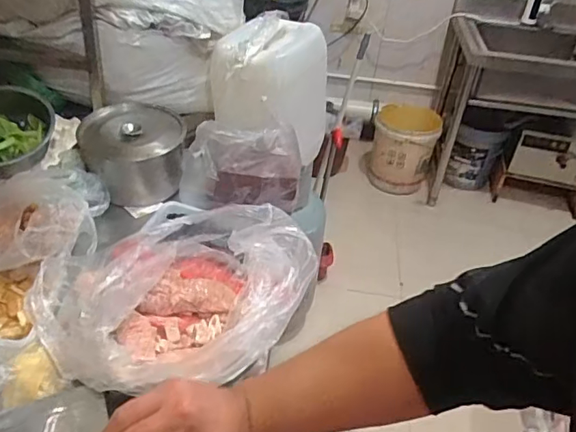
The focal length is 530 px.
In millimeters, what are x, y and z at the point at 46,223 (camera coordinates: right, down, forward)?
(-436, 13, 923)

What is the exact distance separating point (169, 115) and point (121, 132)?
0.157 metres

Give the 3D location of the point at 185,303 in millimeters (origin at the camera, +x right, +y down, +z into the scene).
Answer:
(-158, 134, 801)

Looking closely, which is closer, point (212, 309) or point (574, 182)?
point (212, 309)

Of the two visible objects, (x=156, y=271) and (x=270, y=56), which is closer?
(x=156, y=271)

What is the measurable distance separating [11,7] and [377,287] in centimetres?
168.6

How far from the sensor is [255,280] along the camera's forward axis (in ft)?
2.662

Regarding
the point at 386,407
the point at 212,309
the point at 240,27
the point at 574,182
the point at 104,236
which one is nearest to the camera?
the point at 386,407

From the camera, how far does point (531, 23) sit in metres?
2.347

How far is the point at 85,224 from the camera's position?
998 millimetres

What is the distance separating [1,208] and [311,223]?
95.8cm

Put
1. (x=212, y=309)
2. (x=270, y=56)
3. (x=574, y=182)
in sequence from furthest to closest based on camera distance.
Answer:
(x=574, y=182) → (x=270, y=56) → (x=212, y=309)

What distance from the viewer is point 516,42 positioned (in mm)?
2421

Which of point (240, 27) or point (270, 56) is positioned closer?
point (270, 56)

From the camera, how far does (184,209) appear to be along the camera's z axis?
3.638ft

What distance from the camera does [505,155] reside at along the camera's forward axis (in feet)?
8.479

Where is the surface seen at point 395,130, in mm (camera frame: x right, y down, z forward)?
(531, -424, 2650)

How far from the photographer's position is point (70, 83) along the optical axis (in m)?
1.363

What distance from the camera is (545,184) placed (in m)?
2.655

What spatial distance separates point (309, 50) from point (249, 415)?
3.528 ft

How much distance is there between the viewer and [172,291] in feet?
2.643

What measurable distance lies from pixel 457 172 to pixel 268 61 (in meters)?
1.741

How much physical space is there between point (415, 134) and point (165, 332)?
7.046ft
